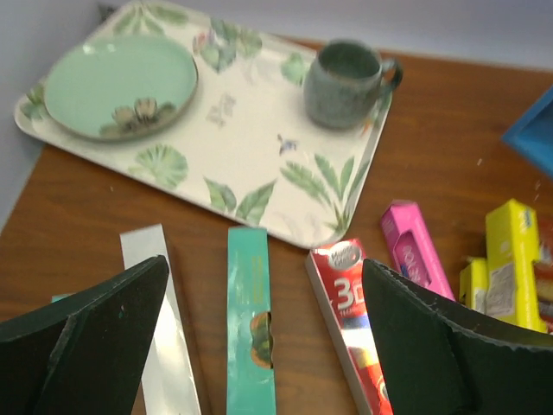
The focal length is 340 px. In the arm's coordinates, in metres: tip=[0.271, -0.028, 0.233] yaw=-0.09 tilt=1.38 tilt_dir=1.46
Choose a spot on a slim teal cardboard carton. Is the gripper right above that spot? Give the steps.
Slim teal cardboard carton: at (251, 375)
Where the gripper would land: (256, 336)
Offset right in the image: about -0.003 m
Offset up in the image: about -0.031 m
Image right, in the arm's axes = (cos(yaw), sin(yaw)) = (cos(-0.09), sin(-0.09)) = (0.996, -0.090)
Image up, in the arm's axes = (-sin(yaw), cos(yaw)) = (0.090, 0.996)
Move = offset right * image right + offset up * image up = -0.003 * (0.996, -0.090) + (-0.031) * (0.090, 0.996) = (-0.006, -0.031) m
New position = tip + move = (0.271, -0.028) + (-0.006, -0.031) = (0.265, -0.059) m
Length of the move = sqrt((-0.006)^2 + (-0.031)^2) = 0.032 m
Lined up (within 0.02 m)? 0.032 >= 0.02, so no
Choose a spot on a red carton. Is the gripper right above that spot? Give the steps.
Red carton: at (334, 265)
Where the gripper would land: (256, 336)
Offset right in the image: about 0.077 m
Offset up in the image: about 0.069 m
Image right, in the arm's axes = (cos(yaw), sin(yaw)) = (cos(-0.09), sin(-0.09)) = (0.996, -0.090)
Image up, in the arm's axes = (-sin(yaw), cos(yaw)) = (0.090, 0.996)
Move = offset right * image right + offset up * image up = 0.077 * (0.996, -0.090) + 0.069 * (0.090, 0.996) = (0.083, 0.062) m
New position = tip + move = (0.271, -0.028) + (0.083, 0.062) = (0.354, 0.034) m
Length of the move = sqrt(0.083^2 + 0.062^2) = 0.104 m
Lined up (within 0.02 m)? 0.104 >= 0.02, so no
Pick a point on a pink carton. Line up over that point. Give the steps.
Pink carton: at (411, 248)
Where the gripper would land: (256, 336)
Offset right in the image: about 0.167 m
Offset up in the image: about 0.094 m
Image right, in the arm's axes = (cos(yaw), sin(yaw)) = (cos(-0.09), sin(-0.09)) = (0.996, -0.090)
Image up, in the arm's axes = (-sin(yaw), cos(yaw)) = (0.090, 0.996)
Move = offset right * image right + offset up * image up = 0.167 * (0.996, -0.090) + 0.094 * (0.090, 0.996) = (0.175, 0.079) m
New position = tip + move = (0.271, -0.028) + (0.175, 0.079) = (0.446, 0.051) m
Length of the move = sqrt(0.175^2 + 0.079^2) = 0.192 m
Lined up already (within 0.02 m)? 0.192 >= 0.02, so no
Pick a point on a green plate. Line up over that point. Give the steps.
Green plate: at (117, 88)
Where the gripper would land: (256, 336)
Offset right in the image: about -0.198 m
Offset up in the image: about 0.322 m
Image right, in the arm's axes = (cos(yaw), sin(yaw)) = (cos(-0.09), sin(-0.09)) = (0.996, -0.090)
Image up, in the arm's axes = (-sin(yaw), cos(yaw)) = (0.090, 0.996)
Move = offset right * image right + offset up * image up = -0.198 * (0.996, -0.090) + 0.322 * (0.090, 0.996) = (-0.168, 0.339) m
New position = tip + move = (0.271, -0.028) + (-0.168, 0.339) = (0.103, 0.311) m
Length of the move = sqrt((-0.168)^2 + 0.339^2) = 0.378 m
Lined up already (within 0.02 m)? 0.378 >= 0.02, so no
